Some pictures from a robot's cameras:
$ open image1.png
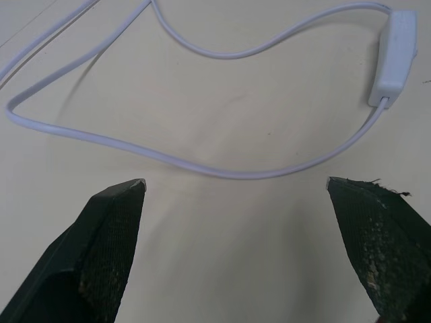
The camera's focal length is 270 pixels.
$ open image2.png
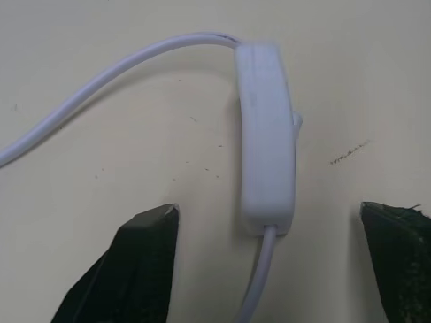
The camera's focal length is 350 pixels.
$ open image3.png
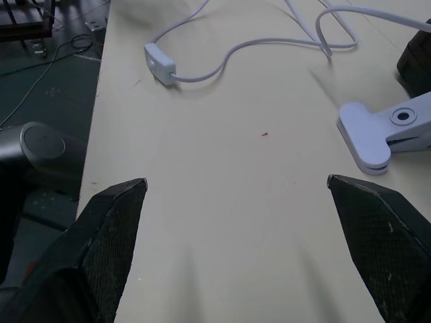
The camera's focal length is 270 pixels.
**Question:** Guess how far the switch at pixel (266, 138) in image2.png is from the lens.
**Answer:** 9.4 centimetres.

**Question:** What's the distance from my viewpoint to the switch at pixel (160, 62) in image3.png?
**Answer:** 27.3 centimetres.

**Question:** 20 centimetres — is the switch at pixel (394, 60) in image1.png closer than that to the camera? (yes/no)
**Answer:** Yes.

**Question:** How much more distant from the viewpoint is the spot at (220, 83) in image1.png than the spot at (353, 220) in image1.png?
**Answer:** 11.8 centimetres.

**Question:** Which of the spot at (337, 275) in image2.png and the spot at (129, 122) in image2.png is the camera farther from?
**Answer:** The spot at (129, 122) in image2.png.

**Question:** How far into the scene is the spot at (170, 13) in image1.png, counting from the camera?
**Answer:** 24.3 centimetres.

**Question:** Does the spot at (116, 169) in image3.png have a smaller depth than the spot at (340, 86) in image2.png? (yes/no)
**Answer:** No.

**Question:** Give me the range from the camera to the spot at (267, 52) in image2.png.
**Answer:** 10.8 centimetres.

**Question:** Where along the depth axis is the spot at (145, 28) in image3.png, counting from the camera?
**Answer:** 36.7 centimetres.

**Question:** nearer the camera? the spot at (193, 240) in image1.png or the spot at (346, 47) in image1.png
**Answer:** The spot at (193, 240) in image1.png.

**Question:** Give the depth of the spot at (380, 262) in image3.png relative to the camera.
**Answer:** 7.2 centimetres.

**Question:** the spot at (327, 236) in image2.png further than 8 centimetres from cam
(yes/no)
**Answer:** Yes.

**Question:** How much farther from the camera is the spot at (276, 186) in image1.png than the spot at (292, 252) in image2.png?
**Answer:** 5.7 centimetres.

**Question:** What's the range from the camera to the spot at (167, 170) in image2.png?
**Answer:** 12.2 centimetres.

